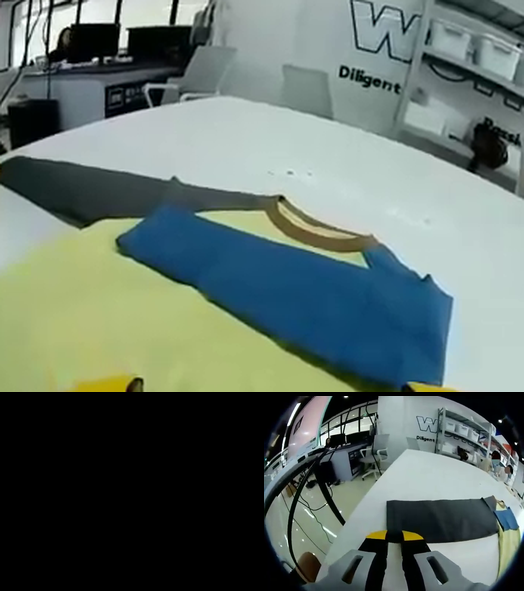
<question>How much larger is the depth of the brown collar at column 310, row 226 than that of the blue sleeve at column 288, row 295?
Options: 2.7cm | 11.0cm | 5.5cm | 1.3cm</question>
<answer>11.0cm</answer>
<question>How much larger is the depth of the spot at pixel column 403, row 139 than that of the spot at pixel column 126, row 314?
Options: 184.0cm | 89.3cm | 43.3cm</question>
<answer>184.0cm</answer>
<question>How much larger is the depth of the spot at pixel column 262, row 217 than that of the yellow T-shirt at column 140, row 317?
Options: 3.2cm | 6.8cm | 14.5cm</question>
<answer>14.5cm</answer>
<question>How much larger is the depth of the spot at pixel column 362, row 38 than that of the spot at pixel column 420, row 334?
Options: 352.2cm | 207.1cm</question>
<answer>207.1cm</answer>
<question>How much larger is the depth of the spot at pixel column 384, row 103 than that of the spot at pixel column 258, row 114?
Options: 149.3cm | 40.1cm | 20.8cm | 77.3cm</question>
<answer>149.3cm</answer>
<question>What distance is there between the spot at pixel column 362, row 38 and the blue sleeve at column 288, row 295?
Options: 260.7cm | 126.0cm</question>
<answer>260.7cm</answer>
<question>Give an estimate of the distance between the yellow T-shirt at column 140, row 317 and the brown collar at column 310, row 226.
Options: 10.0cm | 21.0cm | 4.8cm | 2.3cm</question>
<answer>21.0cm</answer>
